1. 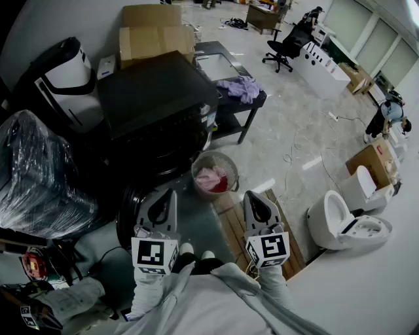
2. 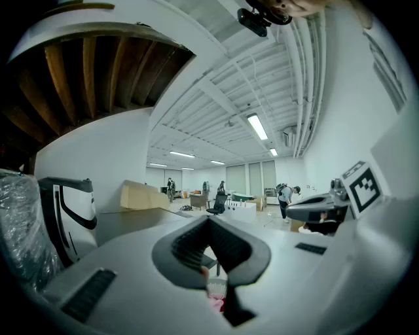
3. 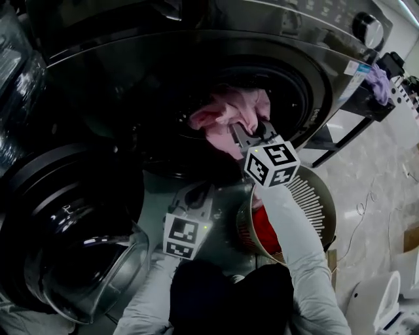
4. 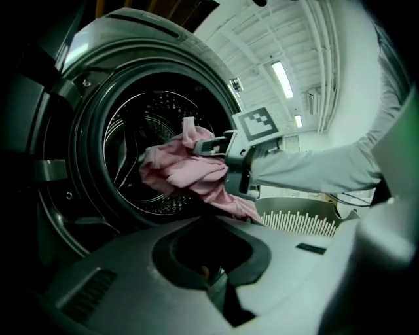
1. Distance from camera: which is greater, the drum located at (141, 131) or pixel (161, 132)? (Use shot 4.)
Pixel (161, 132)
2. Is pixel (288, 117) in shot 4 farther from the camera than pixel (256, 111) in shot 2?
Yes
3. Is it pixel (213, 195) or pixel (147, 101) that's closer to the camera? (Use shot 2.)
Pixel (147, 101)
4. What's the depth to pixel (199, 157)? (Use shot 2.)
Approximately 4.8 m
